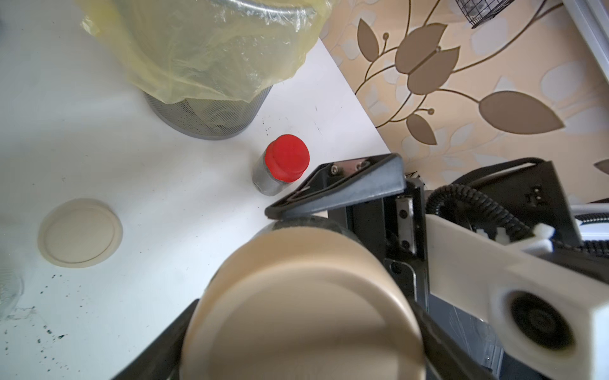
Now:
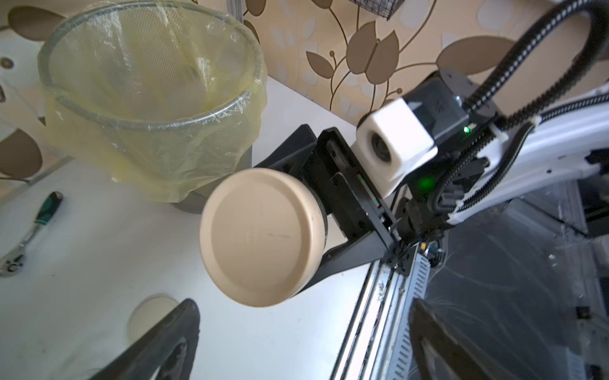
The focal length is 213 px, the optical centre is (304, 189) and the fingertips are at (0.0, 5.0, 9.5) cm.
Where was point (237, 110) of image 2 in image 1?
[293, 25]
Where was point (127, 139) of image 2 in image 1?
out of view
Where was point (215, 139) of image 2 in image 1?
[249, 47]
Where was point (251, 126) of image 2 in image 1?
[294, 57]
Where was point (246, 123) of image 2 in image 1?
[293, 49]
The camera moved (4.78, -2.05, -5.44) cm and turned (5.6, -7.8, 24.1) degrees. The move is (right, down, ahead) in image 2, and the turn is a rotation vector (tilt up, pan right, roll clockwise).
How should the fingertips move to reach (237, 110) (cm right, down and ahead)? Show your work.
Match in image 1: (293, 25)
Lens distortion: small
Without the rotation = (293, 25) rotated by (-5.6, 7.8, -24.1) degrees = (264, 69)
Disparity in y = 69 - 110 = -41 px
Pixels from centre = 69 - 189 = -120 px
Depth = (focal length × move down - pixels from centre × move ahead) / disparity = (213 × (-2.05) - (-120) × (-5.44)) / (-41) = (-436.65 - 652.8) / (-41) = -1089.45 / (-41) = 26.6 cm
Right of the camera ≈ -8.3 cm
Down from the camera ≈ -9.3 cm
From the fingertips = (right, down, depth) - fingertips = (-8.3, -9.3, 26.6) - (0.0, 5.0, 9.5) = (-8.3, -14.3, 17.1) cm
If I closed now, would that point be between the fingertips? no
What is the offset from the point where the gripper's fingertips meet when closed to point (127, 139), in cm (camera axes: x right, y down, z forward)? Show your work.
Match in image 1: out of view, so can't triangulate
Estimated depth ≈ 23.9 cm
Right of the camera ≈ -19.9 cm
Down from the camera ≈ -5.4 cm
From the fingertips = (right, down, depth) - fingertips = (-19.9, -5.4, 23.9) - (0.0, 5.0, 9.5) = (-19.9, -10.4, 14.4) cm
If I closed now, would that point be between the fingertips? no
